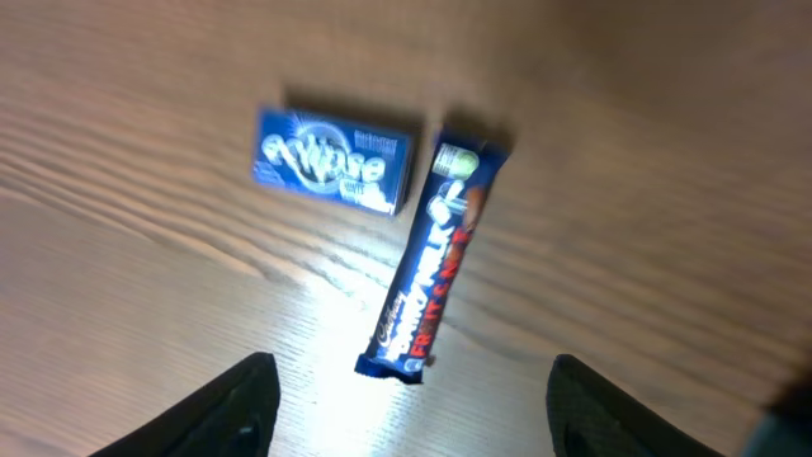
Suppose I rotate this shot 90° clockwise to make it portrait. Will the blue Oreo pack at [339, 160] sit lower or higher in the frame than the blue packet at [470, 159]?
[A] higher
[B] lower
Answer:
[A]
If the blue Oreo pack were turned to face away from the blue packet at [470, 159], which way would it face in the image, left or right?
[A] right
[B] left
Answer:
[B]
